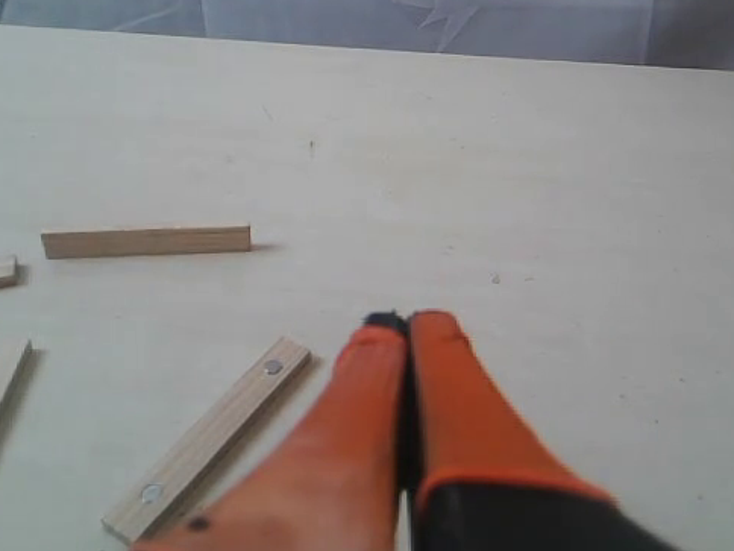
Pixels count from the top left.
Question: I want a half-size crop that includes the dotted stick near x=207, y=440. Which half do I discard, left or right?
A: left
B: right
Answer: B

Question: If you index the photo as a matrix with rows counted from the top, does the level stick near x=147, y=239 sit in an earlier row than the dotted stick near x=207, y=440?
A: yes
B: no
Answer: A

